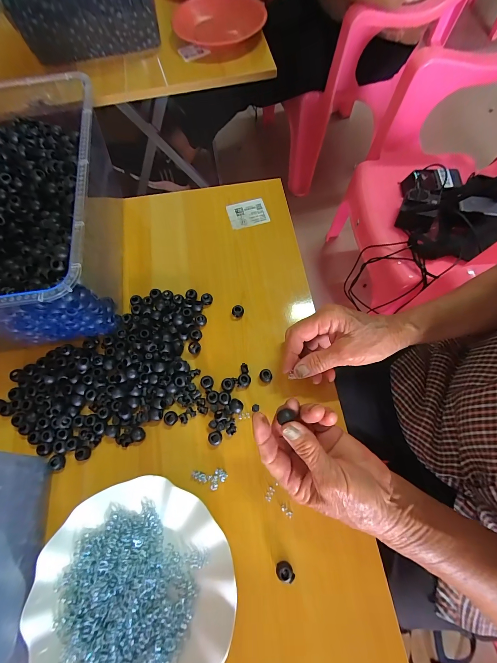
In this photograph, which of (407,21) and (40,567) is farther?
(407,21)

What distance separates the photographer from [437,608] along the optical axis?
0.316m

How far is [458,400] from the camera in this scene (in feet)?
1.053

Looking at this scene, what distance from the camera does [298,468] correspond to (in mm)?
265

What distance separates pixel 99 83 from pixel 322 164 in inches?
29.80

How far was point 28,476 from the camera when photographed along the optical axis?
294 millimetres

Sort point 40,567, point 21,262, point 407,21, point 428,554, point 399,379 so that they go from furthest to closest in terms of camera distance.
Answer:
point 407,21, point 399,379, point 21,262, point 40,567, point 428,554

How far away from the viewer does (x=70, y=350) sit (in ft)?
1.179

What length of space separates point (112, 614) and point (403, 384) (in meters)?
0.402

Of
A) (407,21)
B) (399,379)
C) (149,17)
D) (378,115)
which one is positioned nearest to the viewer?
(399,379)

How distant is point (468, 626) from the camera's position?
31.1cm

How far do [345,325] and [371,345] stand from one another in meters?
0.032

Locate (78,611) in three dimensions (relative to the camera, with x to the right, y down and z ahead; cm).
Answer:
(-15.4, 25.4, 25.8)

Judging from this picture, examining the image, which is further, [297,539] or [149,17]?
[149,17]

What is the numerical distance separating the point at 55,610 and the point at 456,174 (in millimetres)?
1005

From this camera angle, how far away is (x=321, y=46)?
0.801 m

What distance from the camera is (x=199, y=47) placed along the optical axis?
588mm

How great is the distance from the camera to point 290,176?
109.5cm

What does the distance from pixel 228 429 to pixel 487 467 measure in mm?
262

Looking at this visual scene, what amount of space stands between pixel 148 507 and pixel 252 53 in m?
0.833

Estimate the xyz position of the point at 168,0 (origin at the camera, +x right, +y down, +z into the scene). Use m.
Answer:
(-0.195, -0.807, 0.694)

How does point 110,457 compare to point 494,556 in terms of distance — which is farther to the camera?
point 110,457

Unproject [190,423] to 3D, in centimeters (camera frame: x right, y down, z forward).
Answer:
(-6.8, 10.7, 33.1)
